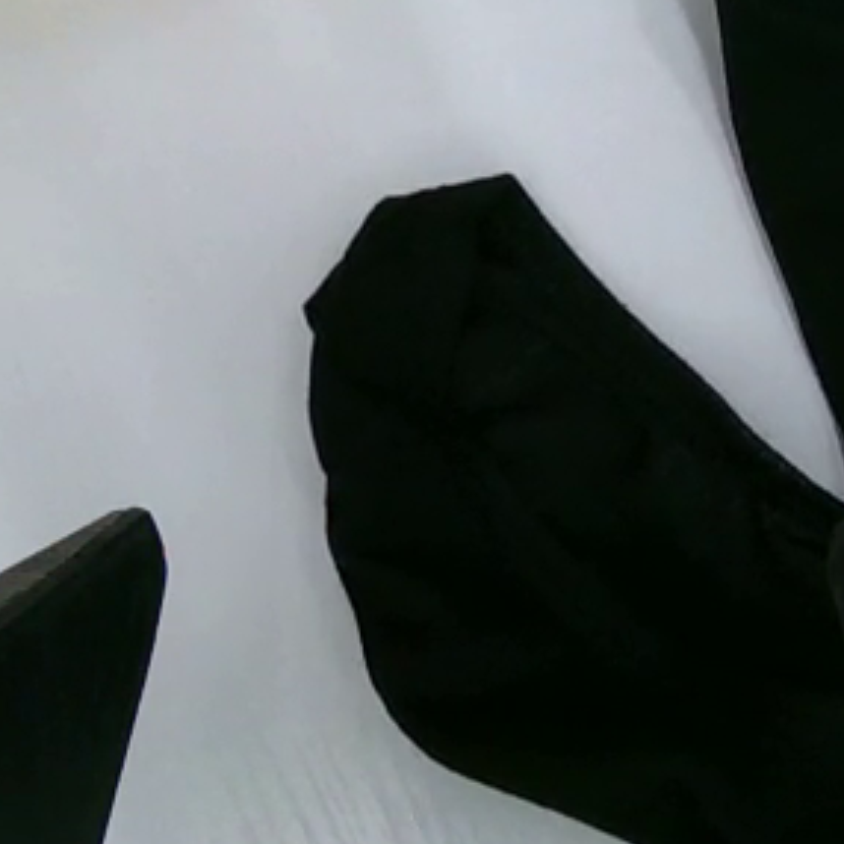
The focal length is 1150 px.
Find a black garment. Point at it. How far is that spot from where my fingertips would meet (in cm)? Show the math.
Where the fingertips would meet: at (506, 553), depth ≈ 14.9 cm
Black garment: at (579, 556), depth ≈ 25.3 cm
Ahead = object depth - fingertip depth = 25.3 - 14.9 = 10.4 cm
Right of the fingertips ≈ 1.5 cm
Down from the fingertips ≈ 1.4 cm
Distance = sqrt(ahead^2 + right^2 + down^2) = sqrt(10.4^2 + 1.5^2 + 1.4^2) = 10.6 cm
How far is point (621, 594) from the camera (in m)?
0.248
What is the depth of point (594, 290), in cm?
26.8
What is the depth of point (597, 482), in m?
0.256
